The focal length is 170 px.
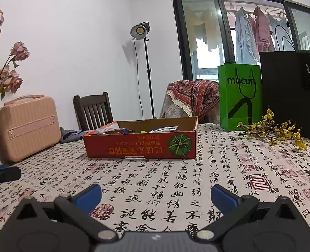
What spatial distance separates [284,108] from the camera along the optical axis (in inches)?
19.61

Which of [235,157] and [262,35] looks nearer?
[235,157]

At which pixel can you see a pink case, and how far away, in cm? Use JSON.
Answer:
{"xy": [27, 127], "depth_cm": 56.1}

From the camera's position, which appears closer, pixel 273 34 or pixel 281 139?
pixel 281 139

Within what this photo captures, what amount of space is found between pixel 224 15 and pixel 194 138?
2.226 metres

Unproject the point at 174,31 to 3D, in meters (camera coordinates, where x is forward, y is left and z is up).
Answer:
(1.952, -0.247, 1.261)

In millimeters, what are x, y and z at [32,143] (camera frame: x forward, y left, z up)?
(578, 528, -58)

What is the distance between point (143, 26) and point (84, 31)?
763mm

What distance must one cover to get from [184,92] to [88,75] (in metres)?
0.791

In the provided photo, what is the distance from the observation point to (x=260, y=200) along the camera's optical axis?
21.1 centimetres

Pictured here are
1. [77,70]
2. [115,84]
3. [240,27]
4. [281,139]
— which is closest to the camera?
[281,139]

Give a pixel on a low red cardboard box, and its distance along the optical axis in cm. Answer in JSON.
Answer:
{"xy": [140, 145], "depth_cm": 43.8}

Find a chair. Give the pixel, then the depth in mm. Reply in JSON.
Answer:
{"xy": [93, 110], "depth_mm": 1256}

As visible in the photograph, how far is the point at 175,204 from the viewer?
241mm

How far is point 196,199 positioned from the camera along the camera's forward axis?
24.8 cm

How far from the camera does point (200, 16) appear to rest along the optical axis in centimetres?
193.7

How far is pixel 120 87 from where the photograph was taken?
1.780 meters

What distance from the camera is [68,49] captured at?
3.326ft

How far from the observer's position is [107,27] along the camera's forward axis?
149.3 centimetres

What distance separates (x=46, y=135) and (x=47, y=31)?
71.4 cm
